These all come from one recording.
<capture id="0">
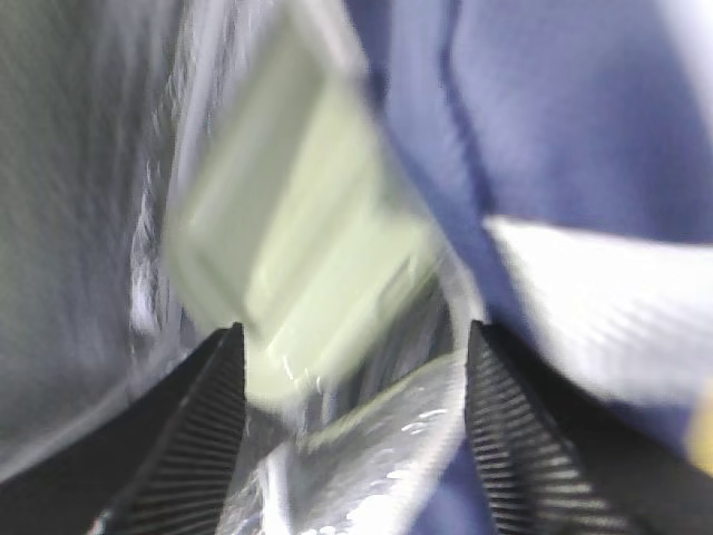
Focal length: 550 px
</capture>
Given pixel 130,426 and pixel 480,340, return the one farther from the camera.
pixel 480,340
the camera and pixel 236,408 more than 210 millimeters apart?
no
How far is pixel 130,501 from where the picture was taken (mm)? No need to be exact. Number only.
63
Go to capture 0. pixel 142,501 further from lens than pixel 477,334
no
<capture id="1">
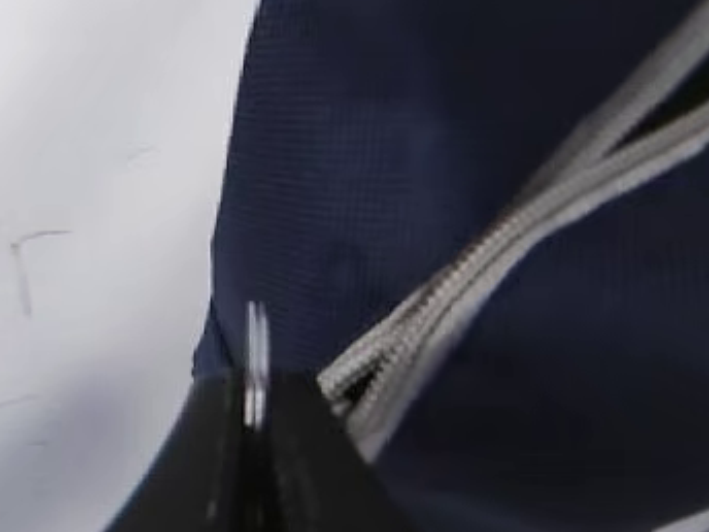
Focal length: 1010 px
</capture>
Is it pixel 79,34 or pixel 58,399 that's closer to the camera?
pixel 58,399
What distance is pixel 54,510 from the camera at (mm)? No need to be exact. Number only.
328
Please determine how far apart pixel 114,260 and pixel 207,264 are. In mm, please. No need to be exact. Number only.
34
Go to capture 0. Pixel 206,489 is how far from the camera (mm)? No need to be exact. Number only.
95
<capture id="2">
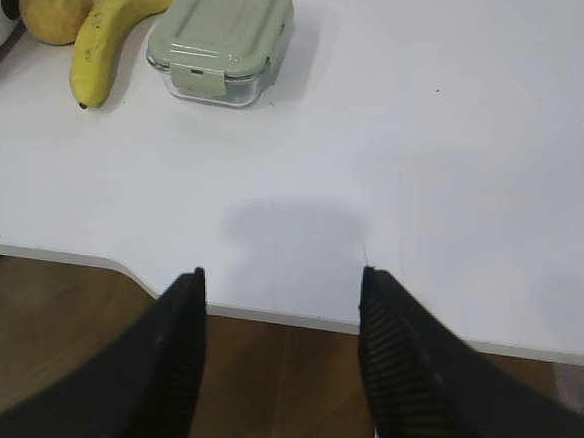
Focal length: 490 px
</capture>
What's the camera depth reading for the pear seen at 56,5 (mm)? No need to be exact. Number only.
443
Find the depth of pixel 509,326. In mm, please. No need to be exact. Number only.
333
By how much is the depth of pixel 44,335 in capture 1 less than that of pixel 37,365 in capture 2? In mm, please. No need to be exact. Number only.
752
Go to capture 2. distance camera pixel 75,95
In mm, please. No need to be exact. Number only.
415
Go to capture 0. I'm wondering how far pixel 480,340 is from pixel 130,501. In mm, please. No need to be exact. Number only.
69
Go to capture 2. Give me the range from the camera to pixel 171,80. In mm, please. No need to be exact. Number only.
404
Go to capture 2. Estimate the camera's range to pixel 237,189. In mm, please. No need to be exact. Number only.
390
